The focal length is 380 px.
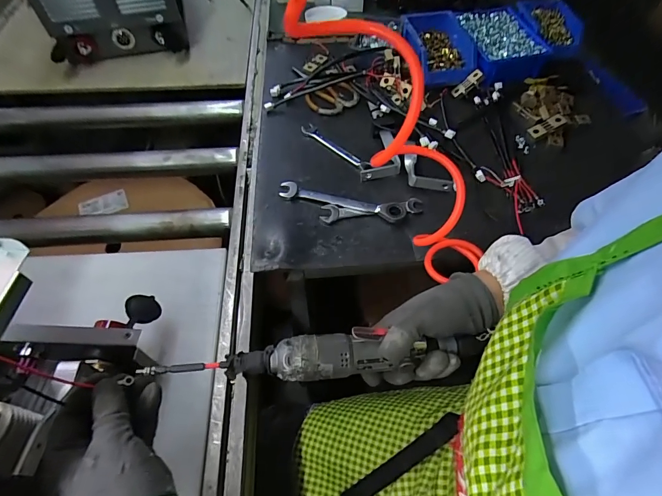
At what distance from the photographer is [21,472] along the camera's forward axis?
324 mm

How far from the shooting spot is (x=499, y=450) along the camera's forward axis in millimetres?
243

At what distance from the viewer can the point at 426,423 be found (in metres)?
0.520

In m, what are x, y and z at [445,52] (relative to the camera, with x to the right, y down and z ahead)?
(0.237, -0.407, 0.778)

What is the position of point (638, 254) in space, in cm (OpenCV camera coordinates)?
(18.6, 0.4, 22.7)

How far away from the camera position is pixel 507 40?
0.766 m

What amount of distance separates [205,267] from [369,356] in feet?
0.975

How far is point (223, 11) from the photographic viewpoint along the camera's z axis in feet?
3.150

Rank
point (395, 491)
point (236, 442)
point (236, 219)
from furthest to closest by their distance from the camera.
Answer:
1. point (236, 219)
2. point (395, 491)
3. point (236, 442)

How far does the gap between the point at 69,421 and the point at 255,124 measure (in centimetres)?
56.3

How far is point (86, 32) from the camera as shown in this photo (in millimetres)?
764

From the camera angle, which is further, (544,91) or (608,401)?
(544,91)

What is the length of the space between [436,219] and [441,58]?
40.3 cm

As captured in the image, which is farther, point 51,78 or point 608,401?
point 51,78

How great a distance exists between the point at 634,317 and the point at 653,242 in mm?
56

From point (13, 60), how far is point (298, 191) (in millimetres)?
725

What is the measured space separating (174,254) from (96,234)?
153mm

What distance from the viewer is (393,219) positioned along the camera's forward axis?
22.32 inches

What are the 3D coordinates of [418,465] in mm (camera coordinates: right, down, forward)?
(109, 273, 476)

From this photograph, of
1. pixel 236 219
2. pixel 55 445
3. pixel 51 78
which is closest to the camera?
pixel 55 445

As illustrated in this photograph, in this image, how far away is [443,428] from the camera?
448mm

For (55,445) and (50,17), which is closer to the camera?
(55,445)

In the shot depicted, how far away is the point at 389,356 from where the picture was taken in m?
0.341
